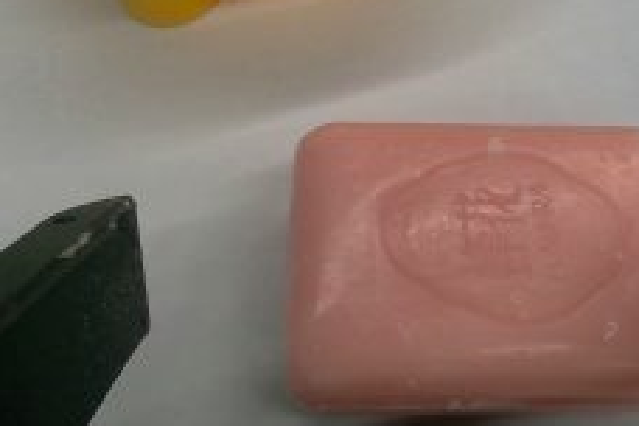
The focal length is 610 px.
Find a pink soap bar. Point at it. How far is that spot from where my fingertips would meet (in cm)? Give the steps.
Where the fingertips would meet: at (416, 228), depth ≈ 11.4 cm
Pink soap bar: at (497, 248), depth ≈ 10.6 cm
Forward = object depth − fingertip depth = 10.6 − 11.4 = -0.8 cm
Right of the fingertips ≈ 1.4 cm
Down from the fingertips ≈ 0.3 cm
Straight-line distance = √(forward² + right² + down²) = √((-0.8)² + 1.4² + 0.3²) = 1.6 cm
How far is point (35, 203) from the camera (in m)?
0.137
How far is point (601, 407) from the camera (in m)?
0.103
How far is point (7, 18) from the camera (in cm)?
16.2
